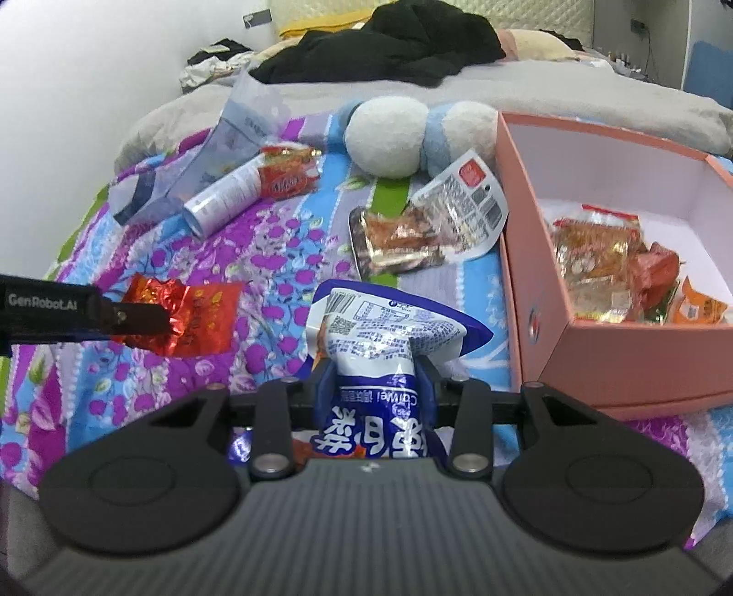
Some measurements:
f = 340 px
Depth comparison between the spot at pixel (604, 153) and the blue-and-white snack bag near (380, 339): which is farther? The spot at pixel (604, 153)
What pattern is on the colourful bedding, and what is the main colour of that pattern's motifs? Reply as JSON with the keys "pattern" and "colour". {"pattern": "floral", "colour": "purple"}
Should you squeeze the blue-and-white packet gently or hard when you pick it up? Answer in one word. Gently
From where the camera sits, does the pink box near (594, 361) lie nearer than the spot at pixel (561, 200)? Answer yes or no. Yes
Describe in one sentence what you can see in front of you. A black gripper is at a blue-and-white packet on a bed with a colourful flowered cover, with other packets lying around and a pink box on the right holding more of them.
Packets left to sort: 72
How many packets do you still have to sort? 72 packets
